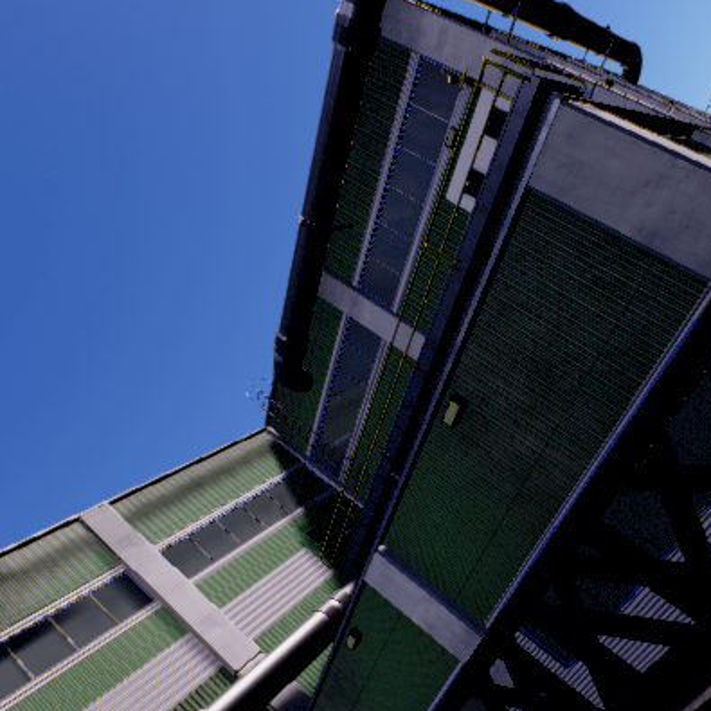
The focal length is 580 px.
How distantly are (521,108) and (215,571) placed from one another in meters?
16.0

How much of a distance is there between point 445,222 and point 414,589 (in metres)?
10.9

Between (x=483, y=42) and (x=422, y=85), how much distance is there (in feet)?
7.28

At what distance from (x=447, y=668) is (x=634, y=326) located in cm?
784

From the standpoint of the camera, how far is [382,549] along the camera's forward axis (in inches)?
424

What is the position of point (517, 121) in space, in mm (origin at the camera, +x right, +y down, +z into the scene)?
(3317, -4626, 11933)

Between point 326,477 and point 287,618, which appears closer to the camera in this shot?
point 287,618

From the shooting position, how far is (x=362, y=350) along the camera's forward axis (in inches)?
823

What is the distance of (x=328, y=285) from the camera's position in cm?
2066

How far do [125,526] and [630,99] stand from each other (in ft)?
62.2

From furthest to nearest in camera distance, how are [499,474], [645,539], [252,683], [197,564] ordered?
[197,564], [252,683], [499,474], [645,539]

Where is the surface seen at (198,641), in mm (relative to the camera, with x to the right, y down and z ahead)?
(-4574, 8496, 16799)

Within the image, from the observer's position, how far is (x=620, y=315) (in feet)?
22.8

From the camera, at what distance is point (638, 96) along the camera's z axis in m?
20.0

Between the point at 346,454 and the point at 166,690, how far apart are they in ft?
33.4

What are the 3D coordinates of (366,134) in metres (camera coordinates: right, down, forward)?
(0.46, -6.47, 18.33)

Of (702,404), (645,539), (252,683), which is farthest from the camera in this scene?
(252,683)

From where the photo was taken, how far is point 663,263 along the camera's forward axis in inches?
255

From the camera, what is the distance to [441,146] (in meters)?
16.9

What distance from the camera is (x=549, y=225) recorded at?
7.27 metres

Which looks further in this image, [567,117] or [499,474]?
[499,474]

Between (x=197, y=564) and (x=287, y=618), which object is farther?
(x=197, y=564)

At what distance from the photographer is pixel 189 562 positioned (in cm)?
1919
